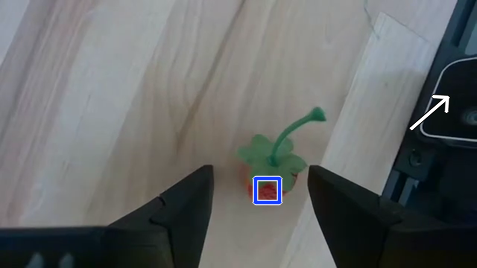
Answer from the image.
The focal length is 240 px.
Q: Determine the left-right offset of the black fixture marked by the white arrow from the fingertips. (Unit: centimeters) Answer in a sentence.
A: The horizontal offset in the image from the tool tip to the black fixture marked by the white arrow is 9.3 cm right.
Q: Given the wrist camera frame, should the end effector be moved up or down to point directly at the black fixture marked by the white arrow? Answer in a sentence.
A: In the camera picture, the vertical way to aim at the black fixture marked by the white arrow is up.
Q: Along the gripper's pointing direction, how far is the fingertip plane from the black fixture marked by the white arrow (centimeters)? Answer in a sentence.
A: Counting only the direction the gripper points, the black fixture marked by the white arrow is ahead of the jaw tips by 2.2 cm.
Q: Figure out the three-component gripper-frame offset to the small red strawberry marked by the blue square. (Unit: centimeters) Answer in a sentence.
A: The three-part move needed to put the fingertips on the small red strawberry marked by the blue square is 0.1 cm right, 0.1 cm down and 0.9 cm back.
